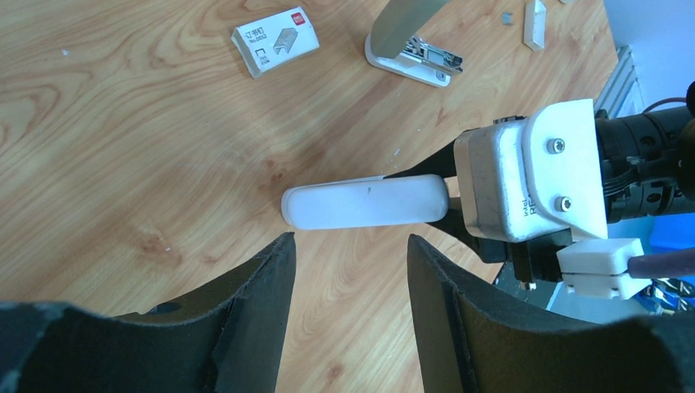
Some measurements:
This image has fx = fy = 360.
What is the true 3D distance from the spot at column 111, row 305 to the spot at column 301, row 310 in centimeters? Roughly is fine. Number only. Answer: 12
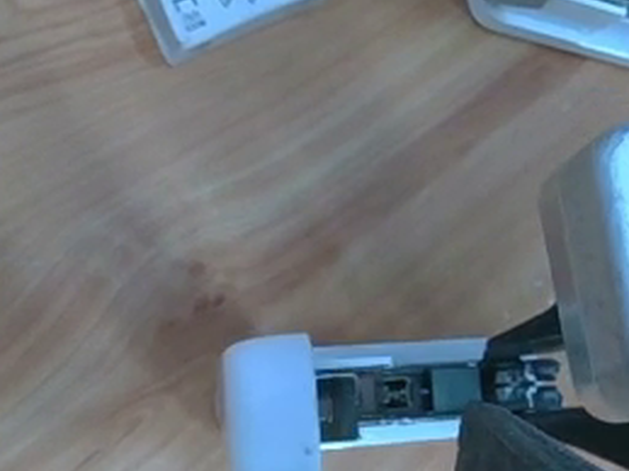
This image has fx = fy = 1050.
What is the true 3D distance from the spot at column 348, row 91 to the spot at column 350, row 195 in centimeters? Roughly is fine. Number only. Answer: 3
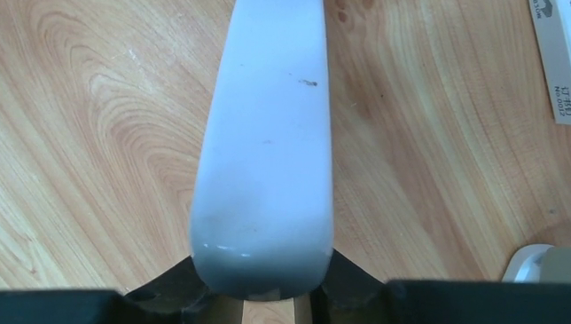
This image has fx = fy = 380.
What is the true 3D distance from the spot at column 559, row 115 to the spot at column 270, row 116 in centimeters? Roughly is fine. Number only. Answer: 13
